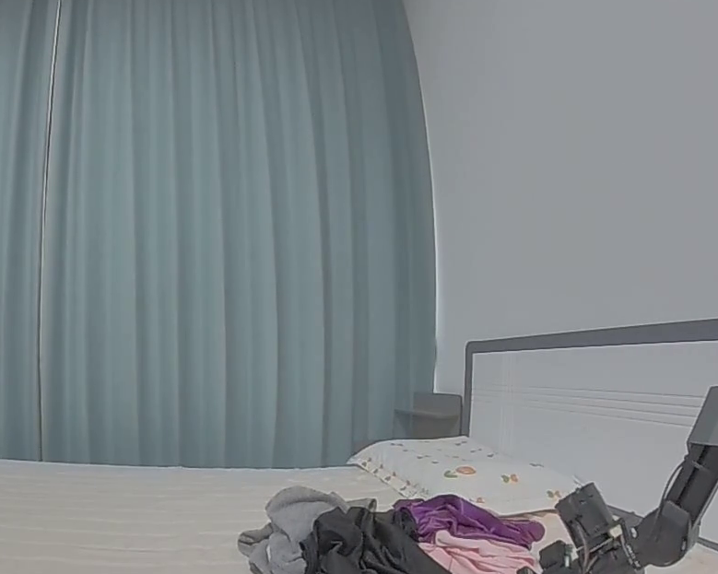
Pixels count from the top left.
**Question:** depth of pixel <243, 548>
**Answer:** That's 0.75 meters.

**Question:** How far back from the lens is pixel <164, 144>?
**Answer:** Approximately 1.95 meters.

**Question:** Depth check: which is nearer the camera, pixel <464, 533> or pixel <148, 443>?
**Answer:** Pretty sure it's pixel <464, 533>.

